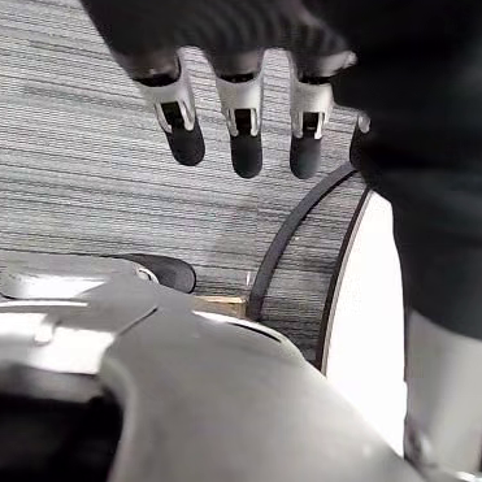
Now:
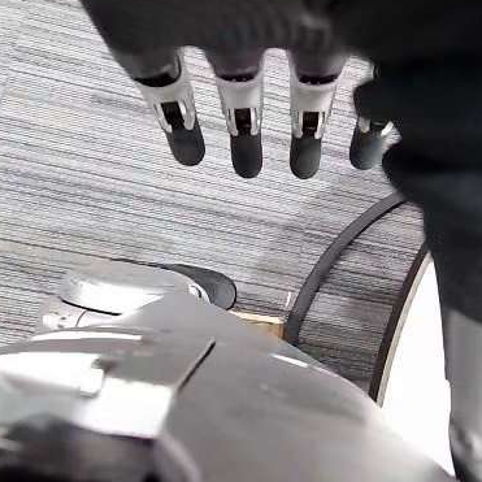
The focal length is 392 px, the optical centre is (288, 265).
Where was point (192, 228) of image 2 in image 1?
[144, 215]
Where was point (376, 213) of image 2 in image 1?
[325, 187]
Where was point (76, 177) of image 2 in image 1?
[14, 173]
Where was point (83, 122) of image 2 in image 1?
[16, 115]
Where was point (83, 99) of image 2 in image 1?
[14, 90]
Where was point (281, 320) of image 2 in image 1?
[242, 299]
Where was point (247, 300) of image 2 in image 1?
[207, 283]
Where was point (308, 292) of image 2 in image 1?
[267, 270]
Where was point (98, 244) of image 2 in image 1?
[46, 241]
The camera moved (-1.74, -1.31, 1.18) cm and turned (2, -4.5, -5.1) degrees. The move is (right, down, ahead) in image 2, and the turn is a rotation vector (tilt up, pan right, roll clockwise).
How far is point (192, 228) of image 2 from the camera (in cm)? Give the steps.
Same point in image 1: (144, 215)
Lens distortion: small
Without the rotation = (144, 215) rotated by (-2, 4.5, 5.1) degrees = (183, 219)
Parallax in x = 183 - 192 = -9 px, too small to triangulate
Depth by eye ≈ 58.5 cm
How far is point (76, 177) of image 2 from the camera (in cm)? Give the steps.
Same point in image 1: (14, 173)
Lens distortion: small
Without the rotation = (14, 173) rotated by (-2, 4.5, 5.1) degrees = (67, 170)
Parallax in x = 67 - 76 = -9 px, too small to triangulate
Depth by eye ≈ 57.4 cm
